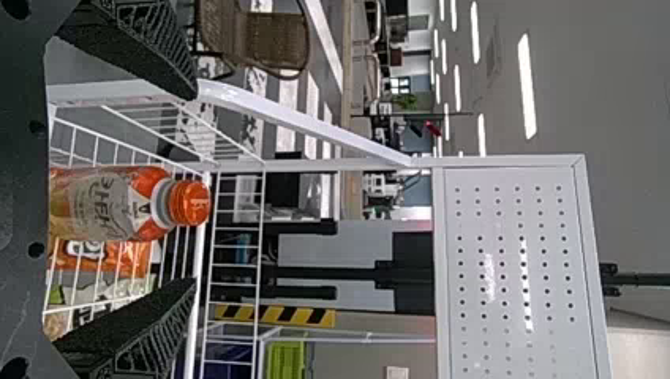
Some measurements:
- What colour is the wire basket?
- The wire basket is white.
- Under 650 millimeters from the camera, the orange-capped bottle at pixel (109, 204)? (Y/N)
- Y
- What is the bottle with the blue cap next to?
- The bottle's cap is orange, not blue.
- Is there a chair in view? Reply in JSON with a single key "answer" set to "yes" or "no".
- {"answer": "yes"}
